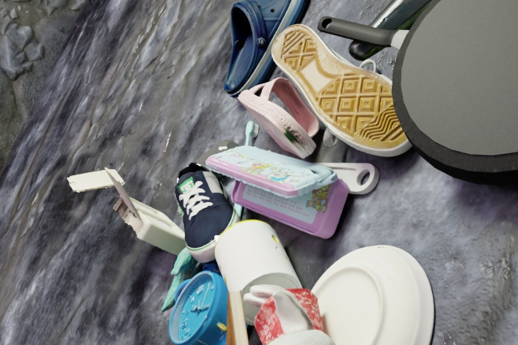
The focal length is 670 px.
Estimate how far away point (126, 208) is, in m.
1.016
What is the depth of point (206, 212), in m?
0.899
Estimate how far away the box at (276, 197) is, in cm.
84.2
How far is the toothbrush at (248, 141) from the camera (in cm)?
100.5
